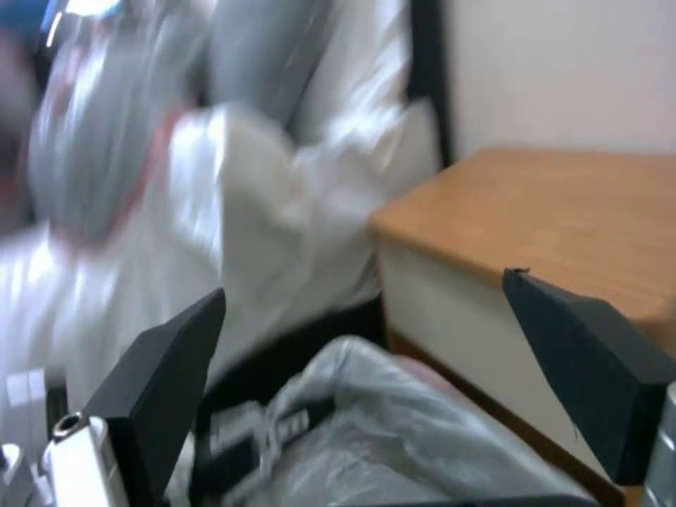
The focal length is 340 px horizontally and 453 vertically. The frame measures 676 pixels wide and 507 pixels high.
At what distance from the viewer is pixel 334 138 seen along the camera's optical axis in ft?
2.214

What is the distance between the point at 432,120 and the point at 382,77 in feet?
0.521

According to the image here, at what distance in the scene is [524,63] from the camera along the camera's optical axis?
613mm

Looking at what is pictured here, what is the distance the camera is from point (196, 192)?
0.416 metres

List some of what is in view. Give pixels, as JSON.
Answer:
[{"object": "crinkled garbage bag", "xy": [394, 429]}]

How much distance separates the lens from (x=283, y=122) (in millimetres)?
690

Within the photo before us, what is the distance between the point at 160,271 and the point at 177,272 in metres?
0.020

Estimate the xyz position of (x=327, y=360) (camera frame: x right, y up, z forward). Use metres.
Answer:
(-0.011, -0.074, 0.320)

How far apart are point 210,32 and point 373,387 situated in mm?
652

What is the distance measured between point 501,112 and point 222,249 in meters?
0.576

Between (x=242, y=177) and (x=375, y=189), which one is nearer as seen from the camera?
(x=242, y=177)

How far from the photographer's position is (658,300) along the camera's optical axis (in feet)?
0.884

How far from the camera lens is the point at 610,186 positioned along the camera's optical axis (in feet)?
1.406

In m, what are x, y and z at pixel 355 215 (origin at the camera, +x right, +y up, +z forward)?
(0.031, 0.055, 0.640)

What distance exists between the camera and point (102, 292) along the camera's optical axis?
0.417 m

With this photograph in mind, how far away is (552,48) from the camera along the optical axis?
0.569m

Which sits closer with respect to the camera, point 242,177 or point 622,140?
point 242,177

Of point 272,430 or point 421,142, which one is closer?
point 272,430
